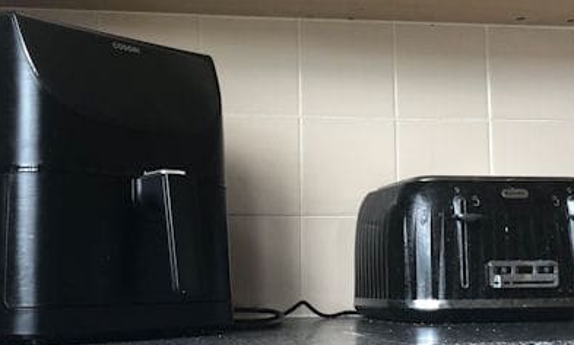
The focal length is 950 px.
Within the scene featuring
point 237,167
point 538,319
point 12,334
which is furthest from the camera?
point 237,167

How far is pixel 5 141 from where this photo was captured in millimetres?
862

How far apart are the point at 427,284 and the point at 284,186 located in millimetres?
326

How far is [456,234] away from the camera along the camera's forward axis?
1.07 metres

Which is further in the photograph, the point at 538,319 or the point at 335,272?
the point at 335,272

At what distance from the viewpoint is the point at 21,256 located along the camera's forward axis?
84 cm

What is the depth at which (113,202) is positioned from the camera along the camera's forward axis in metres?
0.89

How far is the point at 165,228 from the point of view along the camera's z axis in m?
0.90

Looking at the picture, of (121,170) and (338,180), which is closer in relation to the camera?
(121,170)

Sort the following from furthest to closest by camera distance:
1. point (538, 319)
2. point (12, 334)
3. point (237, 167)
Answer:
point (237, 167)
point (538, 319)
point (12, 334)

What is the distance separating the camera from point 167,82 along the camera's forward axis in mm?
973

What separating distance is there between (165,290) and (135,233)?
7 cm

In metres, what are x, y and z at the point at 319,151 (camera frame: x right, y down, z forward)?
(0.05, -0.03, 1.34)

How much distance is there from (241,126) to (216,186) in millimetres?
322

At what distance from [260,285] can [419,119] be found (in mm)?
334

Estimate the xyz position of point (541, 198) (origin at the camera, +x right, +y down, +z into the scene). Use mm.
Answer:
(289, 29, 1097)

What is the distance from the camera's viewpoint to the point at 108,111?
2.96 feet

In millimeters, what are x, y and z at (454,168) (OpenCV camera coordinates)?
(243, -6, 1386)

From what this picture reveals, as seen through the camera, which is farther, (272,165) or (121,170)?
(272,165)

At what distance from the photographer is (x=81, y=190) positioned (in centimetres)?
87

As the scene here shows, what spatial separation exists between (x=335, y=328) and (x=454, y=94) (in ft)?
1.48

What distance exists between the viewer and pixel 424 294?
107cm

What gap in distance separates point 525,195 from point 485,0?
0.32 meters
